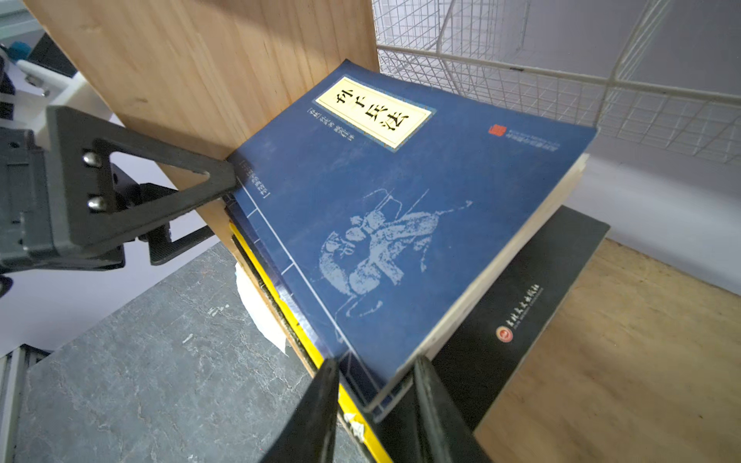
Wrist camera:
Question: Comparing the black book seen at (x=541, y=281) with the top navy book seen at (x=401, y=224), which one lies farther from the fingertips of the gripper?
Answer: The black book

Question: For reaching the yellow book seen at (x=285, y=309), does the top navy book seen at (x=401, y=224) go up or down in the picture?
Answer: Down

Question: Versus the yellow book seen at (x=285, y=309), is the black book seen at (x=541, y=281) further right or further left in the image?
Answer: Right

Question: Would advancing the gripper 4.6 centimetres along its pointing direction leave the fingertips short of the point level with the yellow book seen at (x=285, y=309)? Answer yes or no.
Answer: Yes

